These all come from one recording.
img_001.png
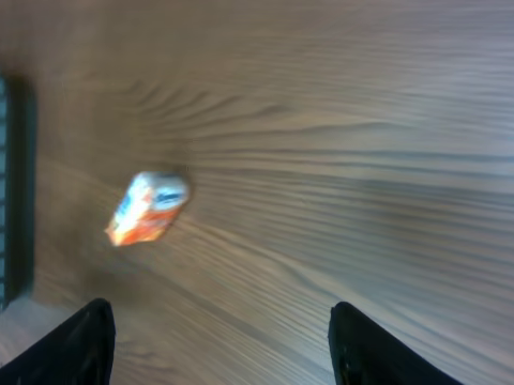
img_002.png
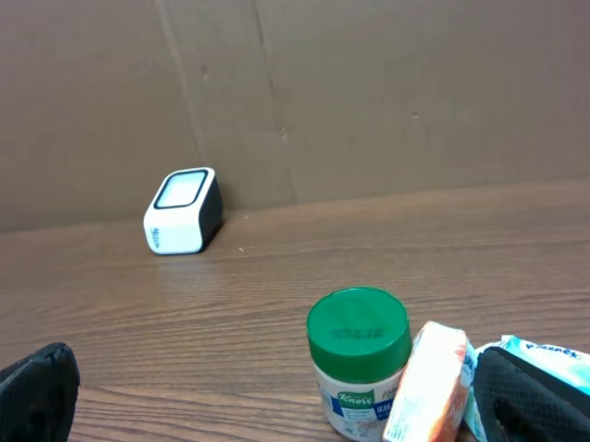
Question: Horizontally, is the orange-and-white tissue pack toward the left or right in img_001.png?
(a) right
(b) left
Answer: b

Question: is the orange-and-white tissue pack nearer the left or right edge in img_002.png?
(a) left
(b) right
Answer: b

